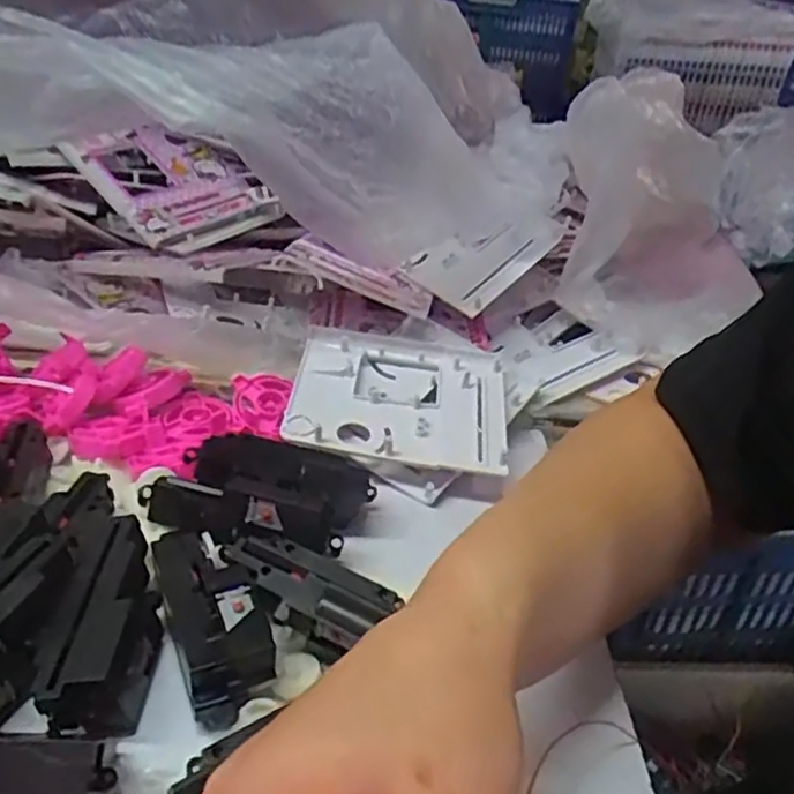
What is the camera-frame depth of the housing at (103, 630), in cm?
33.7
